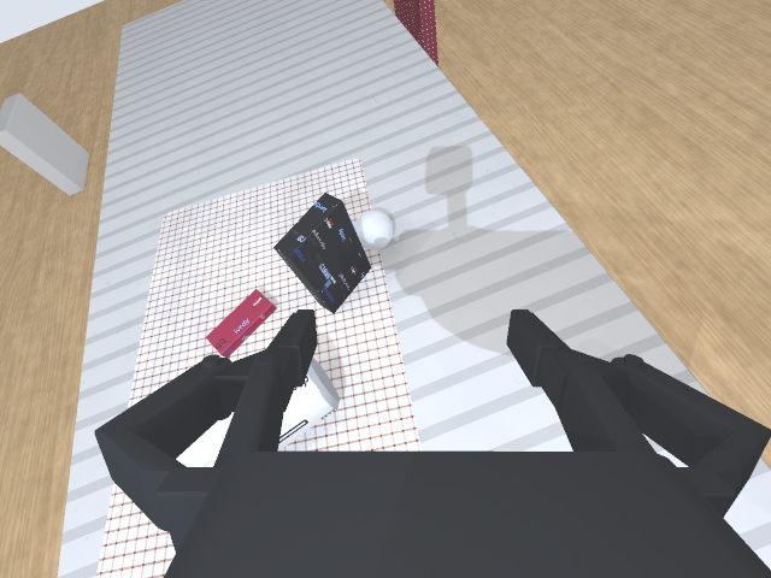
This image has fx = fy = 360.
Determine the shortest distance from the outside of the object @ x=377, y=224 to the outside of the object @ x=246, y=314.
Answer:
about 10.4 cm
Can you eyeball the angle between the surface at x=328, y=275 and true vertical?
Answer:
about 0 deg
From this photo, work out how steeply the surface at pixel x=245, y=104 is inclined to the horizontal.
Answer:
about 0 deg
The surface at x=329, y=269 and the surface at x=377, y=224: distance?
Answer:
about 7.0 cm
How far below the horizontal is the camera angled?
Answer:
about 59 deg
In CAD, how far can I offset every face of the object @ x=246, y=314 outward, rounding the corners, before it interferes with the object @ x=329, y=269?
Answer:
about 4.5 cm
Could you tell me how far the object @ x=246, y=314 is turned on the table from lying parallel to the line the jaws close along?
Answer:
about 48 deg
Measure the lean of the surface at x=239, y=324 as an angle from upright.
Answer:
about 89 deg
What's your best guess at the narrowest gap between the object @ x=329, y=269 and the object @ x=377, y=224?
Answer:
about 0.9 cm
